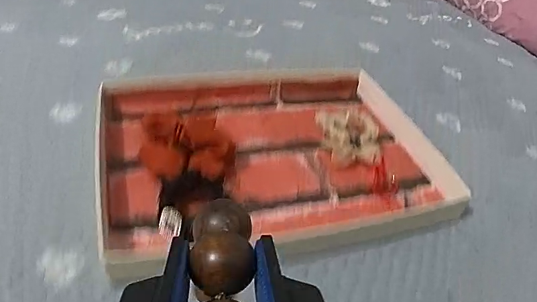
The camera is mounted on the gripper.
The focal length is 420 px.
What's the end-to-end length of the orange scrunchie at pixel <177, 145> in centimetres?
8.6
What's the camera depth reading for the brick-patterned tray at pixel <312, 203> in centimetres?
37.0
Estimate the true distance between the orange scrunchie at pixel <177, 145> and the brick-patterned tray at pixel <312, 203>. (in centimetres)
13.2
